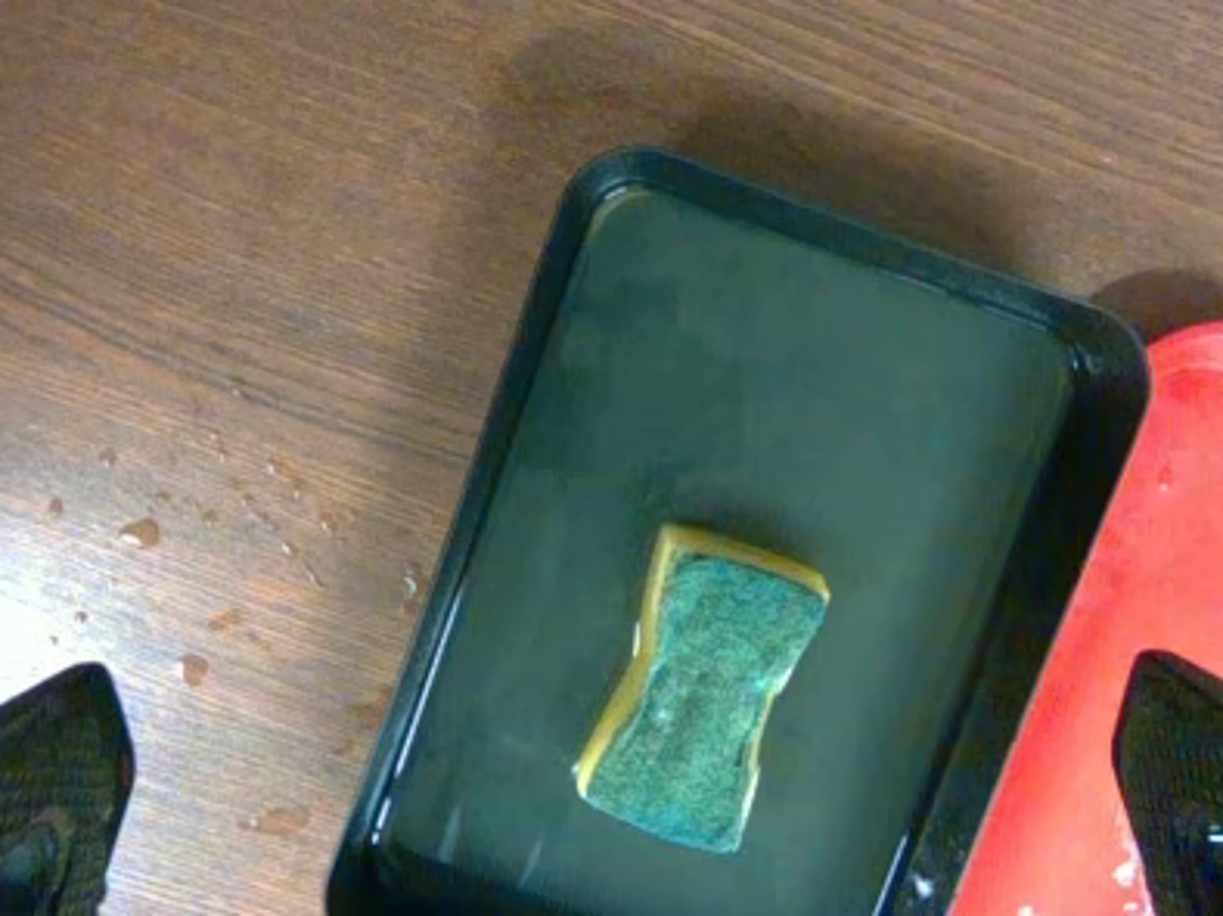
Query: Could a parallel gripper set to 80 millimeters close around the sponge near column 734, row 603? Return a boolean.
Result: True
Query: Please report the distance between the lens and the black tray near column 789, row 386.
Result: 34.2 centimeters
